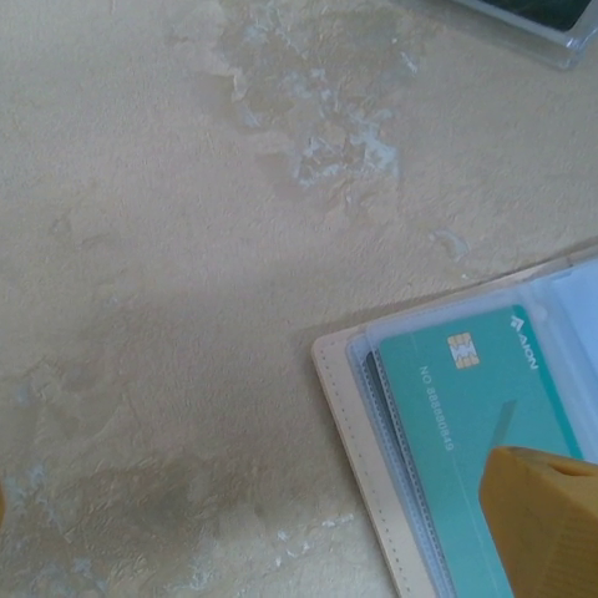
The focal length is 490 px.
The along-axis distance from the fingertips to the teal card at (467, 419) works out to 0.054 m.
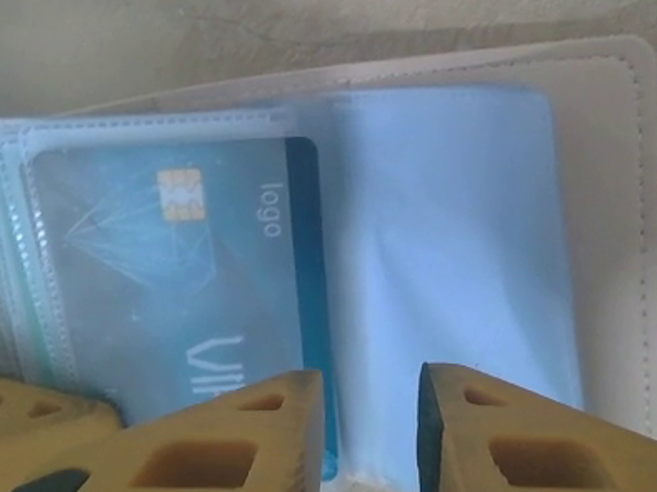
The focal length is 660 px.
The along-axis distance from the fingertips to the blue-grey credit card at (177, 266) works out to 0.037 m.
